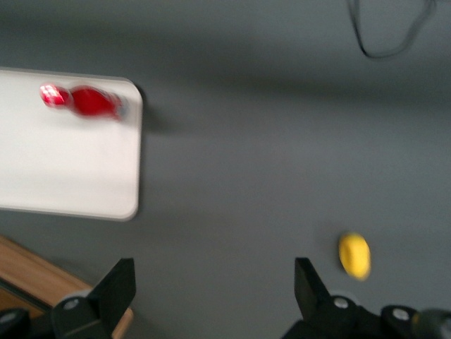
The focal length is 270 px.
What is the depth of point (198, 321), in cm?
57.8
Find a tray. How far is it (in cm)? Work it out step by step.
Location: (64, 170)
Endpoints: (66, 214), (72, 73)
Apparent size = √((72 - 66)² + (214 - 73)²) = 141 px
True size ≈ 27.3 cm
Distance from the camera = focal length · true size / apparent size = 270 · 27.3 / 141 = 52.3 cm
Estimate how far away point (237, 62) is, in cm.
50.5
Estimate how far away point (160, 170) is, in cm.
53.2
